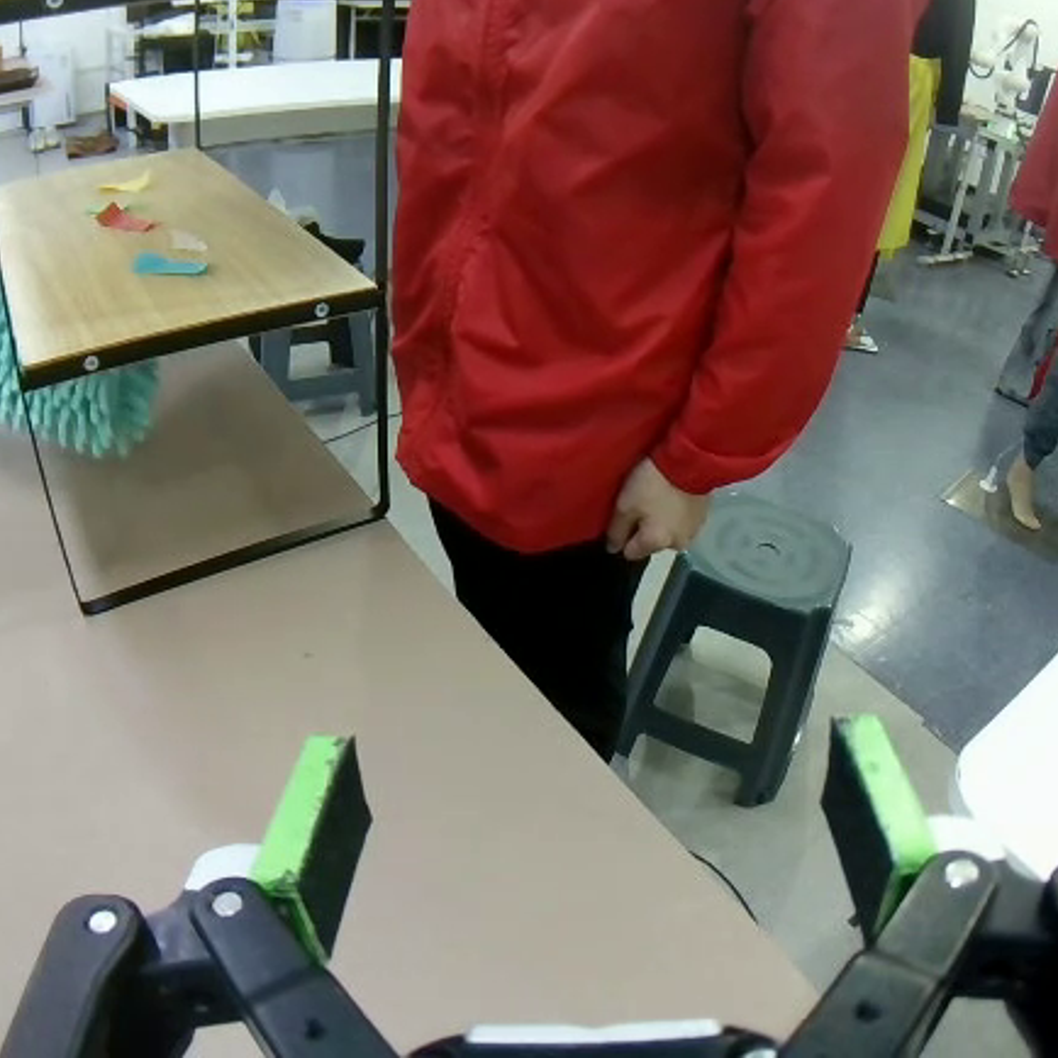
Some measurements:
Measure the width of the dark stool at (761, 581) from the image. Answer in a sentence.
For the dark stool at (761, 581), the width is 26.8 cm.

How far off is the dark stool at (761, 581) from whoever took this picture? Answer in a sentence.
The distance from the camera to the dark stool at (761, 581) is 126.5 cm.

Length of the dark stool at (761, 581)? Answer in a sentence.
The longest visible dimension of the dark stool at (761, 581) is 42.0 cm.

